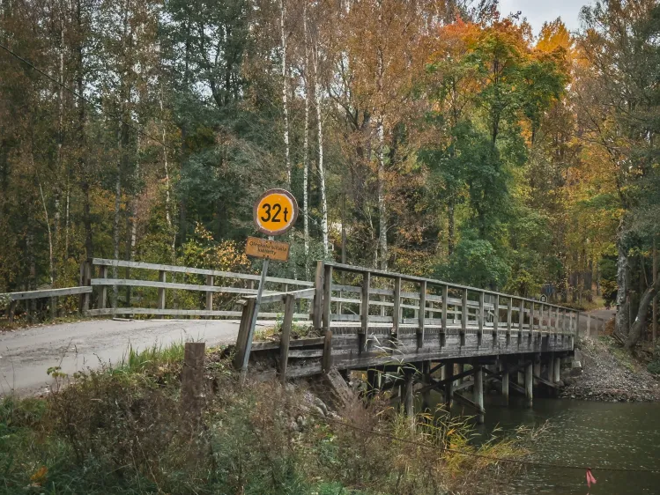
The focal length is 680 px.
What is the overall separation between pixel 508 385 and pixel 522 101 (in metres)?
11.2

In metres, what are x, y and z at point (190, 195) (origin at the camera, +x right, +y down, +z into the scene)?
(-6.22, -2.34, 30.28)

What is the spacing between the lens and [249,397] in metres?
6.30

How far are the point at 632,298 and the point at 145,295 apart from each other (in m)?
24.2

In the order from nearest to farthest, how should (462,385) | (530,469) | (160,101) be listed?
(530,469) → (462,385) → (160,101)

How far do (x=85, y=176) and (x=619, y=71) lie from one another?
23062 mm

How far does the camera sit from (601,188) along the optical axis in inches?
1284

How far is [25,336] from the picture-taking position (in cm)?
1120

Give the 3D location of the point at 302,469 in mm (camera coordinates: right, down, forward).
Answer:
(-247, 2008, 6140)

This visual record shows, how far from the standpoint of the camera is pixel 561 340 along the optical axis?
27912 mm

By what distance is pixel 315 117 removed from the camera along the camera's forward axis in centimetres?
2511

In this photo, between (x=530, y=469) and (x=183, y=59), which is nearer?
(x=530, y=469)

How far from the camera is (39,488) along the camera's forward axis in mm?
4979

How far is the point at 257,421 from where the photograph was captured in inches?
232

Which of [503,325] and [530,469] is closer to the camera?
[530,469]

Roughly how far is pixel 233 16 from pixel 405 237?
549 inches

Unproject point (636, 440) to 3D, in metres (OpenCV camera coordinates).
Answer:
(7.49, 4.73, 16.57)

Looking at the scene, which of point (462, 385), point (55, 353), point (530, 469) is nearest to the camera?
point (55, 353)

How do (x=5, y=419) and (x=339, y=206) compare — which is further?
(x=339, y=206)

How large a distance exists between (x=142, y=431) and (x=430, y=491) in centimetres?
316

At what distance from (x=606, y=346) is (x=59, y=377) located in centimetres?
2856

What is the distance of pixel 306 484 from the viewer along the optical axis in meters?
5.89

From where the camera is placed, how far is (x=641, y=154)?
26289mm
